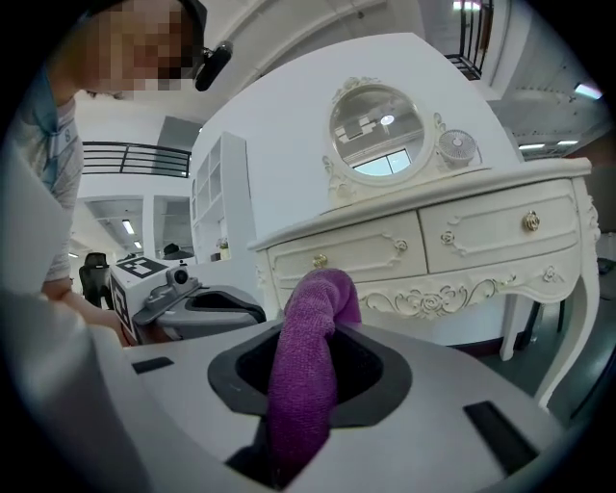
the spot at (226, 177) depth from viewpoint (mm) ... 1011
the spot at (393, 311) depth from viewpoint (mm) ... 251
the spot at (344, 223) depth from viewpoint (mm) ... 283
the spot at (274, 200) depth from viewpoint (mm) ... 1000
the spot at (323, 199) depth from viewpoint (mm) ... 770
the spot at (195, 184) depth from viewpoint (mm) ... 1373
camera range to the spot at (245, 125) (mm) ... 1180
